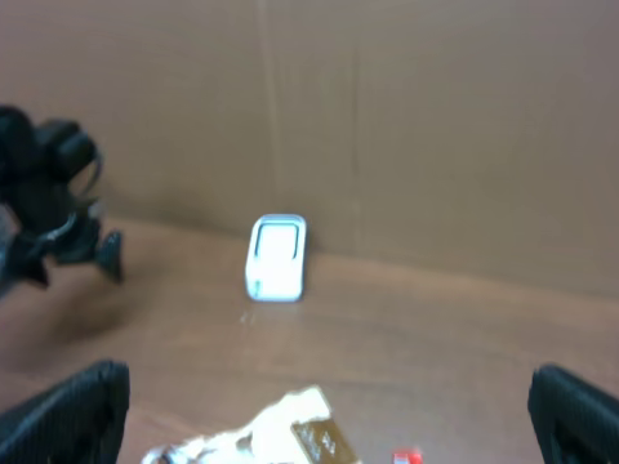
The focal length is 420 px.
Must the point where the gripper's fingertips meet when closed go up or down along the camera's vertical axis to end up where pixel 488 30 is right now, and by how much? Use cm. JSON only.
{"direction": "up", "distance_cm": 28.5}

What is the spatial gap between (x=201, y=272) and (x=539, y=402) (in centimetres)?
72.7

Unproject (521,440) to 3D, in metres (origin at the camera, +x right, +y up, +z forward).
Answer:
(0.254, -0.249, 0.484)

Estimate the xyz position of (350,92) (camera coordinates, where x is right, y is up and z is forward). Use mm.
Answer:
(60, 205, 609)

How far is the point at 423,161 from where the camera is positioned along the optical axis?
0.633 metres

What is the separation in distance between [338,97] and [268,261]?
0.277 metres

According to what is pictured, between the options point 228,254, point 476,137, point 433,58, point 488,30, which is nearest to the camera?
point 488,30

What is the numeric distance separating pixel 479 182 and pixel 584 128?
0.153m

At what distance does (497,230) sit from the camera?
0.655 metres

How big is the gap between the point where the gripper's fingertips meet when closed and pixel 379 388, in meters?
0.499

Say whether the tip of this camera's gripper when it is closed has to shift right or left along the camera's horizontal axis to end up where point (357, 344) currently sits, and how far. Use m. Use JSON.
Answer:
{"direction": "right", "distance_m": 0.068}

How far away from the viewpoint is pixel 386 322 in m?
0.648

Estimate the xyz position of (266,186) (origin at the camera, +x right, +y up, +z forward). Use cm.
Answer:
(-7.7, 8.3, 76.3)

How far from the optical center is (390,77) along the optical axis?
1.893 ft

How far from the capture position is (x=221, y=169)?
0.777 metres

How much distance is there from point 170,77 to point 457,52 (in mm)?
453

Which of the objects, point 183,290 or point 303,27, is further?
point 183,290

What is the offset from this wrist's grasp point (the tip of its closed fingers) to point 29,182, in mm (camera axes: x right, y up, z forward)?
(-324, 91, 395)

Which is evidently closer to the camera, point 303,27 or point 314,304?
point 303,27

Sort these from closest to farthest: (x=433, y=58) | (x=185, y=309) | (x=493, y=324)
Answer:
(x=433, y=58), (x=493, y=324), (x=185, y=309)

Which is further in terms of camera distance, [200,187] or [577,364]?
[200,187]

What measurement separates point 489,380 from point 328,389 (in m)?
0.218

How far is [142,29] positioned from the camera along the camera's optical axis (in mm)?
665

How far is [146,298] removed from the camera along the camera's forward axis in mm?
727

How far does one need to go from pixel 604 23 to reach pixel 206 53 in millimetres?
534

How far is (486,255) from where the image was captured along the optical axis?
69.0cm

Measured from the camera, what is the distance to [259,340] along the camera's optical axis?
25.03 inches
